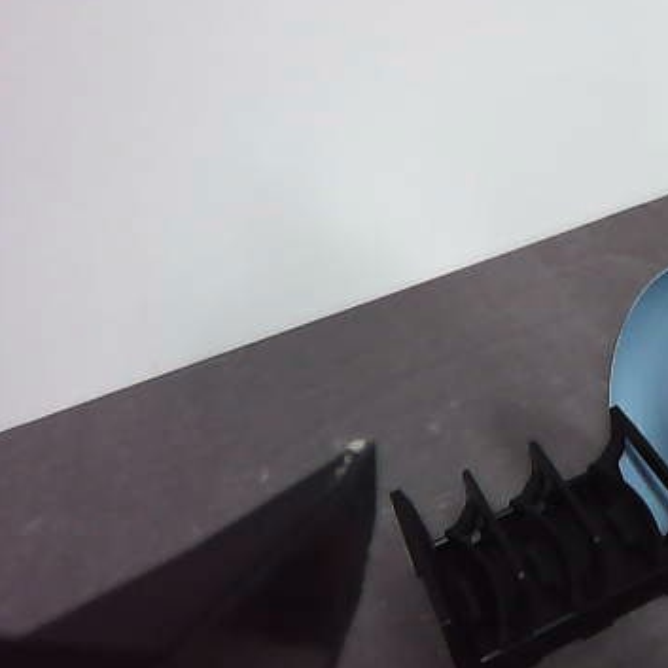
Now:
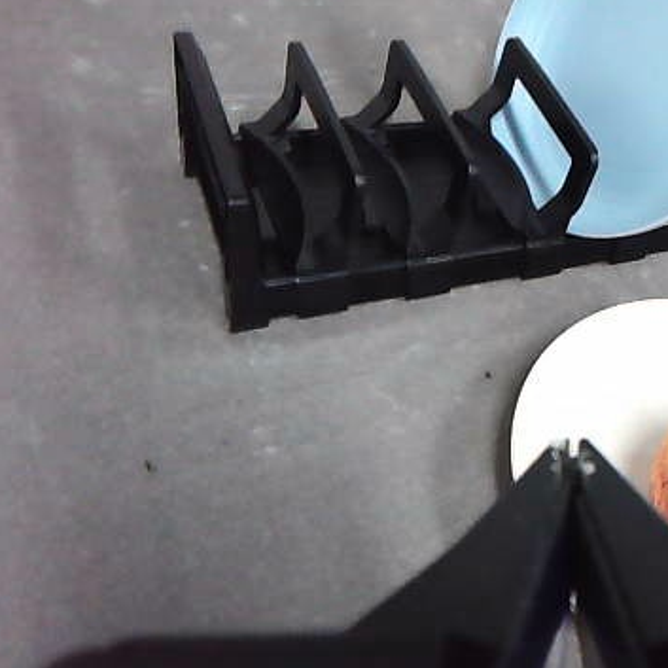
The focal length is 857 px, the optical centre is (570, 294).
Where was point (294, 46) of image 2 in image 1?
[465, 473]
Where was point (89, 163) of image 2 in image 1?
hidden
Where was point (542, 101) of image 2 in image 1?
[644, 454]
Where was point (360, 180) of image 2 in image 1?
[522, 574]
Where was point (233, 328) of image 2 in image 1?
out of view
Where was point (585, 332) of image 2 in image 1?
out of view
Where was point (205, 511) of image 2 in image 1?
out of view
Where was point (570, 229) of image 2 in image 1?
out of view
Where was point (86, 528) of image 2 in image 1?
out of view
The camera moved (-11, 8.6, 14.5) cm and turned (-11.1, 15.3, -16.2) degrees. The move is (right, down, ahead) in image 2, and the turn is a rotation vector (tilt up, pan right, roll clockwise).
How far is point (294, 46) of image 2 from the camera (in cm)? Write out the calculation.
Same point in image 1: (465, 473)
Lens distortion: small
Corrected for the turn = (465, 473) rotated by (11.1, -15.3, 16.2) degrees = (199, 241)
Disparity in y = 241 - 46 = 195 px
Pixels from centre = 241 - 294 = -53 px
Depth = (focal length * move down - pixels from centre * move ahead) / disparity = (857 * 8.6 - (-53) * 14.5) / 195 = (7370.2 - (-768.5)) / 195 = 8138.7 / 195 = 41.7 cm
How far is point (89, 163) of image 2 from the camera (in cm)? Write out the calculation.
Same point in image 1: hidden, so can't triangulate
Estimated depth ~ 43.2 cm
